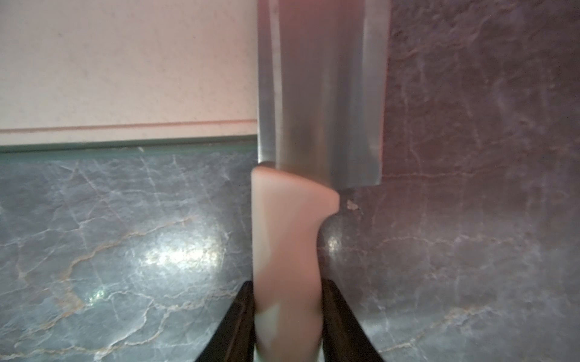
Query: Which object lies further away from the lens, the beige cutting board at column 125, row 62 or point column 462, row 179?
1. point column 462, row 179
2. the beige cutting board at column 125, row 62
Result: 1
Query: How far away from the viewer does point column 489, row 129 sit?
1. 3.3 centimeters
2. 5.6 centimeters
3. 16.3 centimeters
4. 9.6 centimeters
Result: 4
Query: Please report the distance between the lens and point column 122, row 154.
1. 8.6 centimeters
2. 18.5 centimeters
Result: 1
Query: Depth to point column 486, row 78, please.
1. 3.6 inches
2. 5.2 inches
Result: 1
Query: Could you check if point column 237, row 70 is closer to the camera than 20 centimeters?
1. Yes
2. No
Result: 1
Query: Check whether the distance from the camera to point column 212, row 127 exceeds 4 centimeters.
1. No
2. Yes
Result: 2
